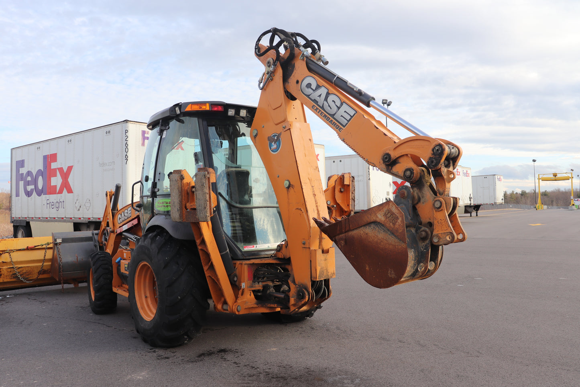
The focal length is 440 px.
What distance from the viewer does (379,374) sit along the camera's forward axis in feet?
12.8

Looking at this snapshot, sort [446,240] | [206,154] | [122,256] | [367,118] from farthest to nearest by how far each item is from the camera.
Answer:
[122,256], [206,154], [367,118], [446,240]

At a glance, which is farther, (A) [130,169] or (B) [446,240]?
(A) [130,169]

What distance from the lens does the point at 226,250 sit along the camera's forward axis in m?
4.41

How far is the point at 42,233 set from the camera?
644 inches

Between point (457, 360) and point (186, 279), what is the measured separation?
279 centimetres

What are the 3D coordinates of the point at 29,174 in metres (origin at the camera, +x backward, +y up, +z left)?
(-17.09, 0.75, 10.19)

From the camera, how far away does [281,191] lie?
4.46 m

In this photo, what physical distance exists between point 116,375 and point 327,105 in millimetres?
3132

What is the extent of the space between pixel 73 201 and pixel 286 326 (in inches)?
454

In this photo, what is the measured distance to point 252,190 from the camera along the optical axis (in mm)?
4914

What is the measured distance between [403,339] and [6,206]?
2243 inches

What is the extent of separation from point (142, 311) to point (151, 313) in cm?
11

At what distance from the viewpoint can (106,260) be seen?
21.0ft

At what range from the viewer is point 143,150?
41.4 feet

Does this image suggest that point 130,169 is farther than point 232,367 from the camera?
Yes

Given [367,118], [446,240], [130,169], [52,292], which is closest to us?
[446,240]

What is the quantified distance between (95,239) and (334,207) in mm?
4692

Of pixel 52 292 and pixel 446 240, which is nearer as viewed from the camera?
pixel 446 240

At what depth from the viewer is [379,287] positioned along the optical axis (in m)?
3.56

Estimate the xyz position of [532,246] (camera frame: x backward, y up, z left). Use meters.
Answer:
(-14.34, -1.74, -7.94)

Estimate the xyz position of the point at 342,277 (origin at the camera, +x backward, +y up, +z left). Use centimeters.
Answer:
(-915, -175, -110)

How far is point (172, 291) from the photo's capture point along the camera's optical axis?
4.38 m
